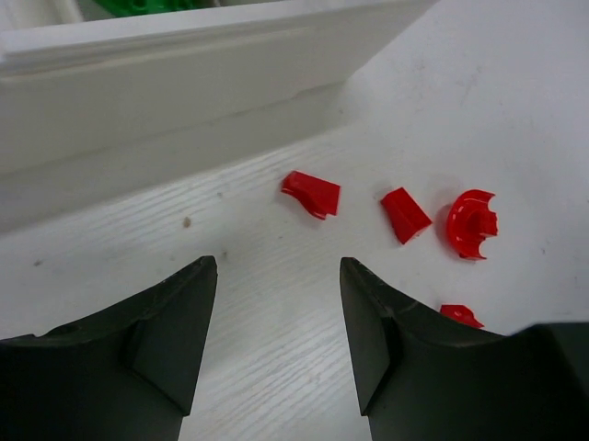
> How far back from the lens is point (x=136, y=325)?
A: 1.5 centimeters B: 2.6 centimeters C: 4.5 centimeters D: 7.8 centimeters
D
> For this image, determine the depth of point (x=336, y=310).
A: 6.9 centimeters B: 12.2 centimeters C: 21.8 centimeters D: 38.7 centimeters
C
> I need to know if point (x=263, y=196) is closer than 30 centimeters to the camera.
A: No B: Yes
B
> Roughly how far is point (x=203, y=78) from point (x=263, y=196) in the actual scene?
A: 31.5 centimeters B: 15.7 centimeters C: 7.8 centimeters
C
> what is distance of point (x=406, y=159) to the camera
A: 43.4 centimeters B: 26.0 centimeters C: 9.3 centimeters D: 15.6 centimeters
B
